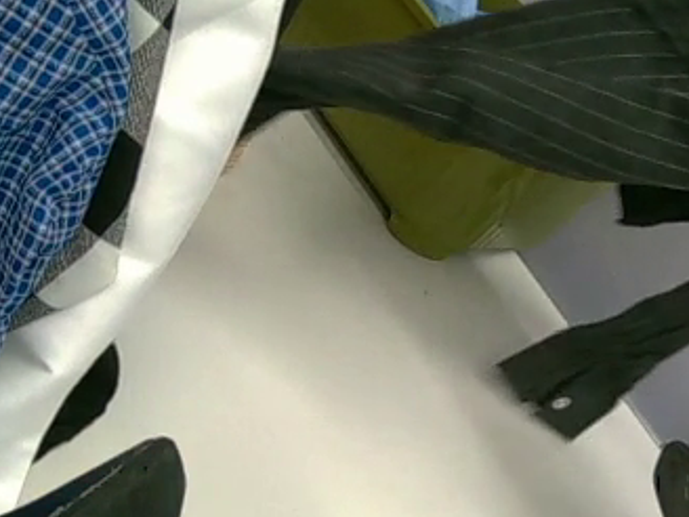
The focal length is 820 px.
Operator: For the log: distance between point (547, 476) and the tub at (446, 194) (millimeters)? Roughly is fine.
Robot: 263 millimetres
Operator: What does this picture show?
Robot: Dark pinstriped fabric stretches over a pale surface near an olive-yellow container, with blue checked cloth and a white-edged checkered item on the left and dark gripper tips at the bottom.
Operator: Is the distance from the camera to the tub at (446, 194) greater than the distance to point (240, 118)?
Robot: Yes
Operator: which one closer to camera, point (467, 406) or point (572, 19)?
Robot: Point (572, 19)
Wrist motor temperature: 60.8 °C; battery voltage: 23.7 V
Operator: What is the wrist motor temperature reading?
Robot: 60.8 °C
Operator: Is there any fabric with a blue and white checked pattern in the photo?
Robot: Yes, there is blue and white checked fabric on the left side.
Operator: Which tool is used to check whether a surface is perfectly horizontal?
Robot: A spirit level
